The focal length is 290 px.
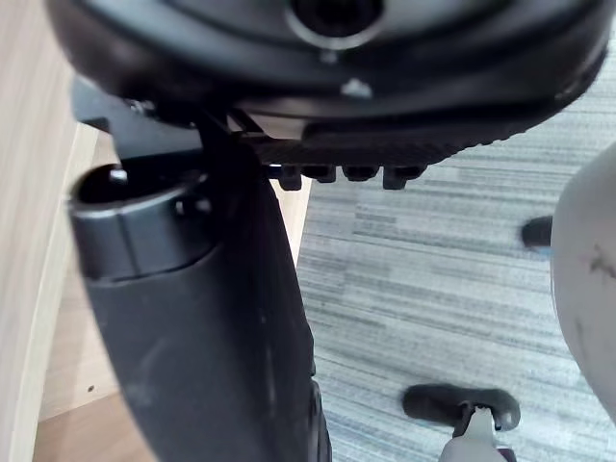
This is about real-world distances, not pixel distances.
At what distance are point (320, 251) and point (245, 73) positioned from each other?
0.65 m

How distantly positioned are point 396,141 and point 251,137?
3.2 cm

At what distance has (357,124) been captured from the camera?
0.06m

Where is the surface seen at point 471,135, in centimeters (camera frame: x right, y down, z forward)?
(3.3, -2.1, 6.1)

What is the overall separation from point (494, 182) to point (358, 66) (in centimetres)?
63.1

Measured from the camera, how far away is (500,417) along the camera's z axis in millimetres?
504

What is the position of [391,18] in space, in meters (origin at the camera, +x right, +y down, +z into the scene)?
(0.011, -0.030, 0.040)

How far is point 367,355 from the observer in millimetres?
615

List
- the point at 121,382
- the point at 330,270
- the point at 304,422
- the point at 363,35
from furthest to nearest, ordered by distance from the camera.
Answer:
the point at 330,270 > the point at 304,422 > the point at 121,382 > the point at 363,35

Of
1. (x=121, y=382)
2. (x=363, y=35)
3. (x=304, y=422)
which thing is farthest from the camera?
(x=304, y=422)

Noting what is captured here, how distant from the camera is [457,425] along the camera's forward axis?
528 millimetres

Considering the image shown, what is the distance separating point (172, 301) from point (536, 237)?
64.4 centimetres

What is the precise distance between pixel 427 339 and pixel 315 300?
248mm

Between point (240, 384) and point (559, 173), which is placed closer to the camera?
point (240, 384)

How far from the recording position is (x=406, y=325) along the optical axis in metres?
0.59

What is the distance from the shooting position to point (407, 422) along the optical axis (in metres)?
0.57

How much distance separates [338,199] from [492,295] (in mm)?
366

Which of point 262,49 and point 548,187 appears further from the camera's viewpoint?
point 548,187

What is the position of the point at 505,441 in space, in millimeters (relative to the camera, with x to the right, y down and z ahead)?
(338, 359, 508)

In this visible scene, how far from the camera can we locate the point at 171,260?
0.05 meters

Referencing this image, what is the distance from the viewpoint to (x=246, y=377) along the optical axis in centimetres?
6.4

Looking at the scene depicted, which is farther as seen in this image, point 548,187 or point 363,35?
point 548,187

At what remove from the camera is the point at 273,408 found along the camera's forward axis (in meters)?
0.07
